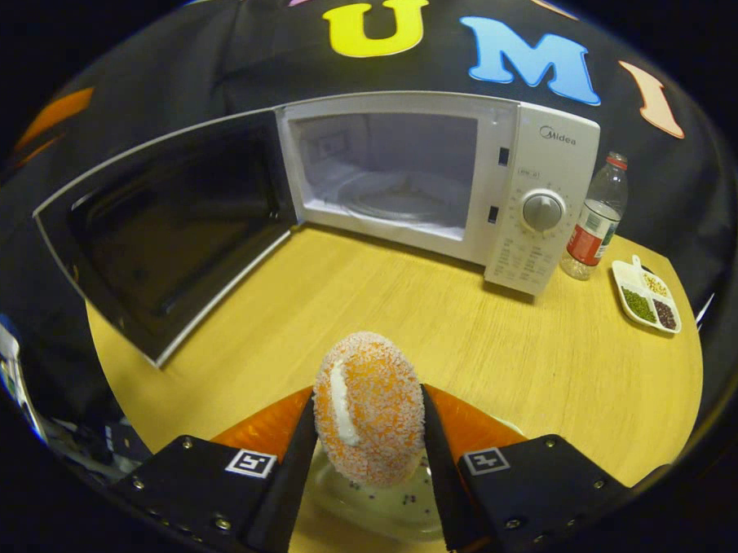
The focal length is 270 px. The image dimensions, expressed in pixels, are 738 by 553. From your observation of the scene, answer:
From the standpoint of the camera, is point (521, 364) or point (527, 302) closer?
point (521, 364)

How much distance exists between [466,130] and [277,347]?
339mm

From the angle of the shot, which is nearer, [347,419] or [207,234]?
[347,419]

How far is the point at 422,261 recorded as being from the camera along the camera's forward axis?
0.36 m

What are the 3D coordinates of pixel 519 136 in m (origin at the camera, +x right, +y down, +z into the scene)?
(0.136, -0.146, 0.175)

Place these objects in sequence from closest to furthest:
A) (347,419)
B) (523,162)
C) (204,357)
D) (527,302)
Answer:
(347,419) → (523,162) → (204,357) → (527,302)

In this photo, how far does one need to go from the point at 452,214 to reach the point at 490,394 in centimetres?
27.0

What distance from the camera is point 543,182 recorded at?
0.19 meters

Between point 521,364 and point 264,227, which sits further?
point 264,227

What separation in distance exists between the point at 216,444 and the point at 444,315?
260mm

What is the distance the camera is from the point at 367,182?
401mm

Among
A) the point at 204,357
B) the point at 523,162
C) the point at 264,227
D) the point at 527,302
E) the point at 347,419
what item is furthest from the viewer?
the point at 264,227

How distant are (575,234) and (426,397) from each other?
1.165 feet

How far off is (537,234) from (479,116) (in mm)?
154

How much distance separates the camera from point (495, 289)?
1.021 feet

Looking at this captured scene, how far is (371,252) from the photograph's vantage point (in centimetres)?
37.5

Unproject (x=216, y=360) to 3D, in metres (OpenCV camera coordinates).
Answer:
(-0.166, 0.103, 0.235)

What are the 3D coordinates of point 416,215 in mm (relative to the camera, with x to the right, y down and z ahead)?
(66, -97, 353)

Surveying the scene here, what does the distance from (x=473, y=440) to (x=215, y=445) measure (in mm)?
98

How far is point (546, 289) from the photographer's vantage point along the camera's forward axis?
30.7 centimetres

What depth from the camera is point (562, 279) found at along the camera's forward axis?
32.0 cm

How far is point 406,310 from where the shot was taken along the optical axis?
0.949 ft

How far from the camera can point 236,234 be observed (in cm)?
31.6
